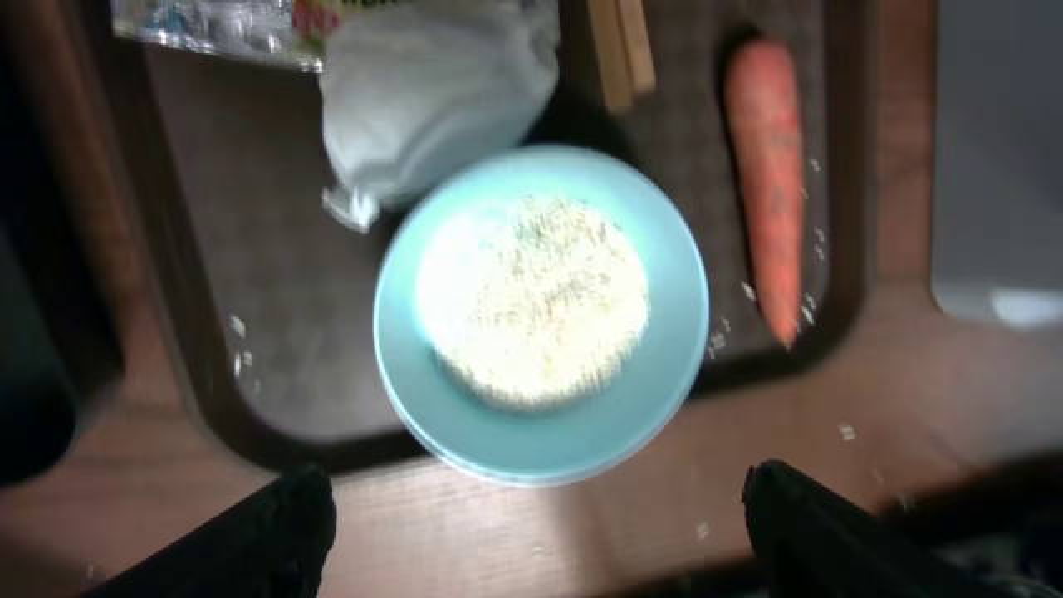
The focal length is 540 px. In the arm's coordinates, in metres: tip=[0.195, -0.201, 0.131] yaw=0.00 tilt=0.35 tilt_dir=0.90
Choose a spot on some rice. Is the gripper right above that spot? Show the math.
Rice: pixel (552, 318)
Going straight down, the gripper lands at: (461, 325)
Error right in the picture ≈ 0.036 m
Error up in the picture ≈ 0.003 m
Picture right, in the arm's axes = (cos(yaw), sin(yaw)) = (cos(0.00), sin(0.00)) = (1.000, 0.000)
Picture up, in the arm's axes = (-sin(yaw), cos(yaw)) = (0.000, 1.000)
Move = error right * picture right + error up * picture up = 0.036 * (1.000, 0.000) + 0.003 * (0.000, 1.000) = (0.036, 0.003) m
Goal = tip + move = (0.195, -0.201) + (0.036, 0.003) = (0.231, -0.198) m
Distance to move = sqrt(0.036^2 + 0.003^2) = 0.036 m
Lined up (within 0.02 m)? 0.036 >= 0.02, so no
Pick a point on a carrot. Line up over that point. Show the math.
Carrot: pixel (761, 102)
Going straight down, the gripper lands at: (461, 325)
Error right in the picture ≈ 0.117 m
Error up in the picture ≈ 0.090 m
Picture right, in the arm's axes = (cos(yaw), sin(yaw)) = (cos(0.00), sin(0.00)) = (1.000, 0.000)
Picture up, in the arm's axes = (-sin(yaw), cos(yaw)) = (0.000, 1.000)
Move = error right * picture right + error up * picture up = 0.117 * (1.000, 0.000) + 0.090 * (0.000, 1.000) = (0.117, 0.090) m
Goal = tip + move = (0.195, -0.201) + (0.117, 0.090) = (0.312, -0.111) m
Distance to move = sqrt(0.117^2 + 0.090^2) = 0.148 m
Lined up to begin with (within 0.02 m)? 0.148 >= 0.02, so no
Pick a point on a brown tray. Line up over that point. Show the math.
Brown tray: pixel (263, 268)
Going straight down, the gripper lands at: (461, 325)
Error right in the picture ≈ -0.076 m
Error up in the picture ≈ 0.023 m
Picture right, in the arm's axes = (cos(yaw), sin(yaw)) = (cos(0.00), sin(0.00)) = (1.000, 0.000)
Picture up, in the arm's axes = (-sin(yaw), cos(yaw)) = (0.000, 1.000)
Move = error right * picture right + error up * picture up = -0.076 * (1.000, 0.000) + 0.023 * (0.000, 1.000) = (-0.076, 0.023) m
Goal = tip + move = (0.195, -0.201) + (-0.076, 0.023) = (0.119, -0.178) m
Distance to move = sqrt((-0.076)^2 + 0.023^2) = 0.079 m
Lined up to begin with (within 0.02 m)? 0.079 >= 0.02, so no
